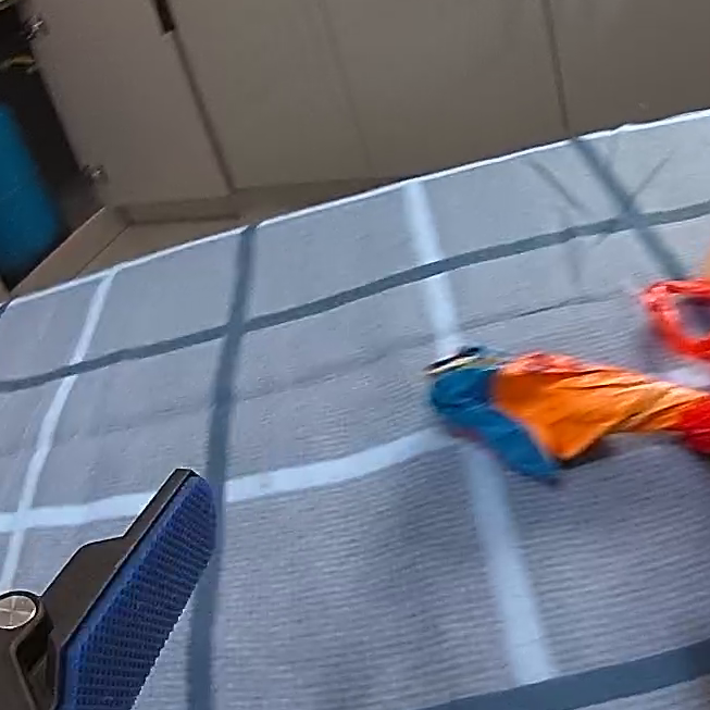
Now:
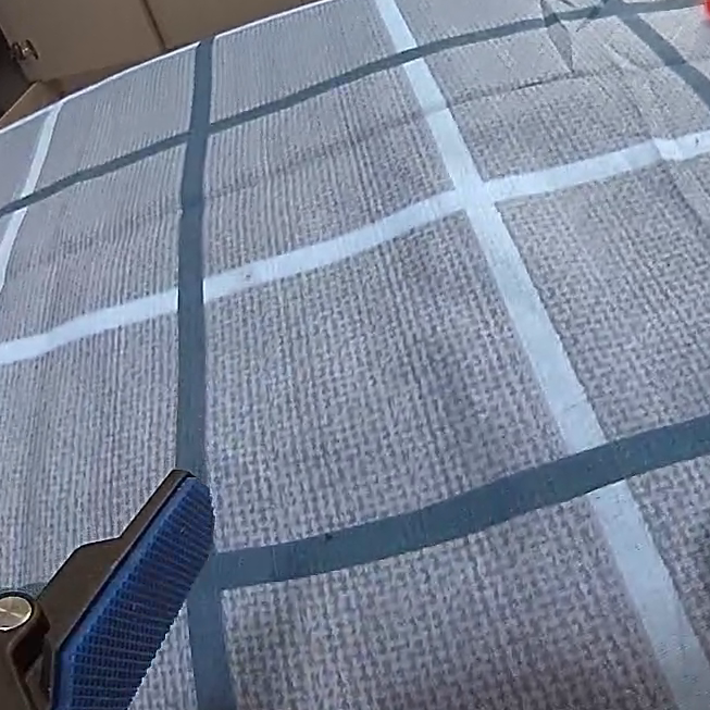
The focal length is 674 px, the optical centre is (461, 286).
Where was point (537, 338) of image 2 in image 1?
[509, 575]
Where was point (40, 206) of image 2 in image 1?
[88, 376]
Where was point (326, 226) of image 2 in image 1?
[338, 444]
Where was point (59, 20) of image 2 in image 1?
[130, 147]
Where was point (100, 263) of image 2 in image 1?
[137, 448]
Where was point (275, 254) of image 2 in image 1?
[291, 466]
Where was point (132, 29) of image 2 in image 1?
[199, 166]
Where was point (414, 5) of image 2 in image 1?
[444, 210]
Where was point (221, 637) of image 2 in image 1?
out of view
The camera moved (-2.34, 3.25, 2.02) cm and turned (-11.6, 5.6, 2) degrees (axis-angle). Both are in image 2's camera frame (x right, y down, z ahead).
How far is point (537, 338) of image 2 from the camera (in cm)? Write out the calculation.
Same point in image 1: (509, 575)
Lens distortion: too large to triangulate
Depth by eye ~ 18.3 cm
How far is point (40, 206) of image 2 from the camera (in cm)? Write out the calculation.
Same point in image 1: (88, 376)
Lens distortion: too large to triangulate
Depth by eye ~ 28.2 cm
